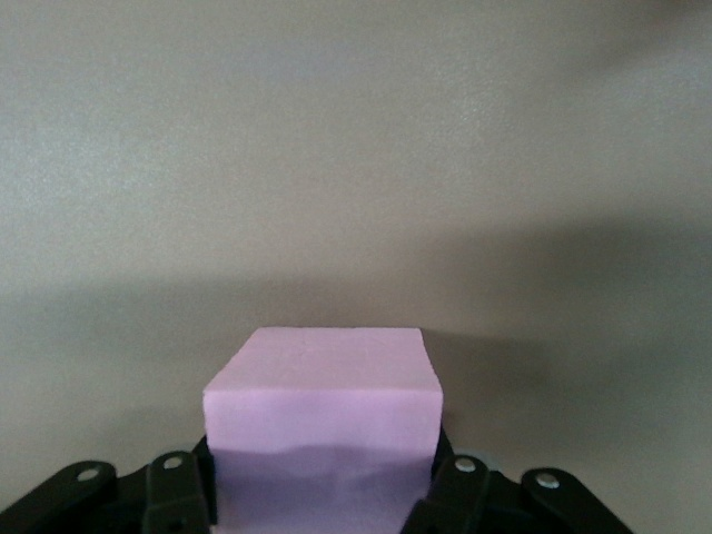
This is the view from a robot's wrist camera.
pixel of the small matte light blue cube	Not in view.
